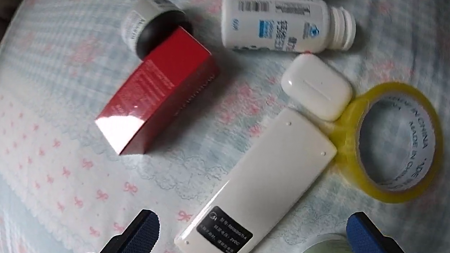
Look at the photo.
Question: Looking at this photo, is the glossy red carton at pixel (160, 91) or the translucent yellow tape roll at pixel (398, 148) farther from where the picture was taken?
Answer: translucent yellow tape roll

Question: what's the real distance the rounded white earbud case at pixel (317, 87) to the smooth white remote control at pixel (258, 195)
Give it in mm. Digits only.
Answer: 91

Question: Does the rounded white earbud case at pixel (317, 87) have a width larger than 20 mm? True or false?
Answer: true

